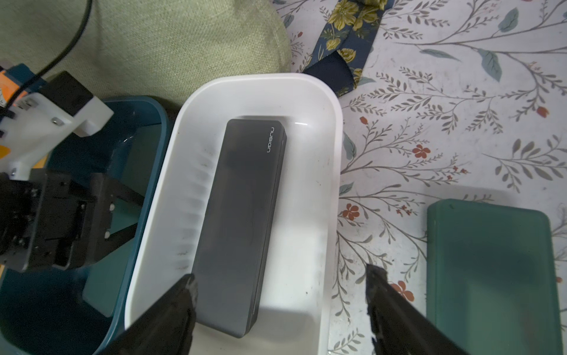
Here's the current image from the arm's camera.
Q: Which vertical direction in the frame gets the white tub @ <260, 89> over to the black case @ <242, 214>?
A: Down.
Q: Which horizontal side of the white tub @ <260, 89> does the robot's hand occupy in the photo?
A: Right.
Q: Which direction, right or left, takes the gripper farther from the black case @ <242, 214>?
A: Right.
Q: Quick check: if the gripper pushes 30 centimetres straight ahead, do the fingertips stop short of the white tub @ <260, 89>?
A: No.
